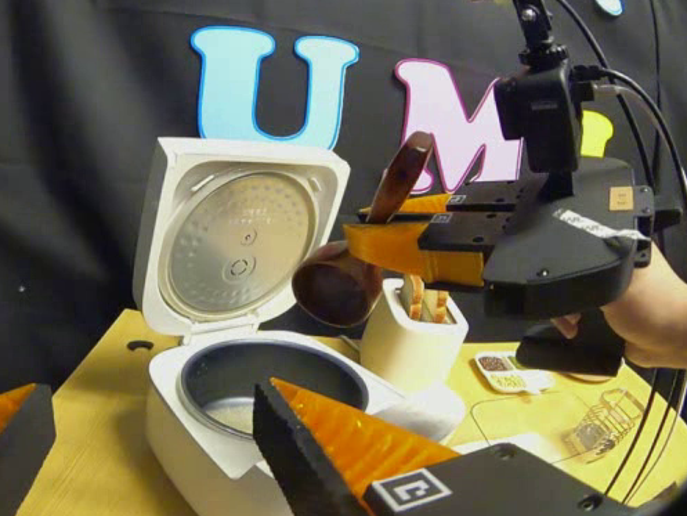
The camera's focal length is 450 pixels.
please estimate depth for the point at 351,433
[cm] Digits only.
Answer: 12
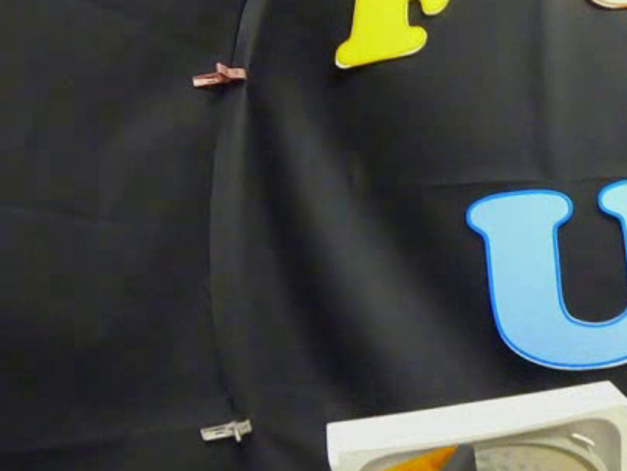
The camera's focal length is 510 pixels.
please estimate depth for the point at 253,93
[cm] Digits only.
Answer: 100
